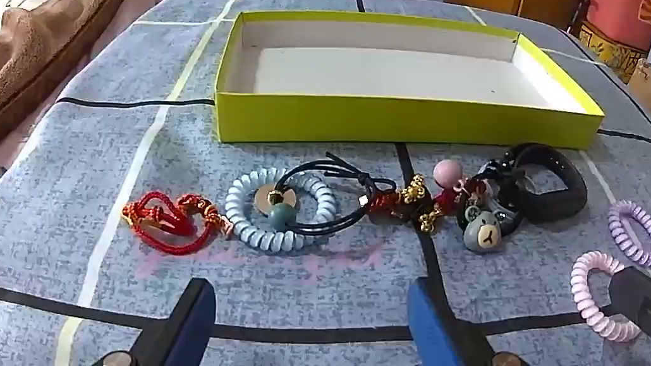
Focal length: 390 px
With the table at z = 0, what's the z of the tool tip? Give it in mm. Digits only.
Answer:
27
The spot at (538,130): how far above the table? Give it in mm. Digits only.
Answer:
15
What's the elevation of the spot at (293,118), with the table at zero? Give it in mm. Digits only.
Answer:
17
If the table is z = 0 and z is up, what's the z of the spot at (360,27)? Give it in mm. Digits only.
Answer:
18
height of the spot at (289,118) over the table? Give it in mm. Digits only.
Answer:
17
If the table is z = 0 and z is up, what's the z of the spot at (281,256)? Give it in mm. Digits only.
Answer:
0
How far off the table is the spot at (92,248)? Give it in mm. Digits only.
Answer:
0
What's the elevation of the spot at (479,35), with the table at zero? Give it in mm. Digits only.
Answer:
23
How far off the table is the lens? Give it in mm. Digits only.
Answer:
143
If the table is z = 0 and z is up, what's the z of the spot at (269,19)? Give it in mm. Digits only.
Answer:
22
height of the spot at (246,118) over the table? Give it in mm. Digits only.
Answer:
17
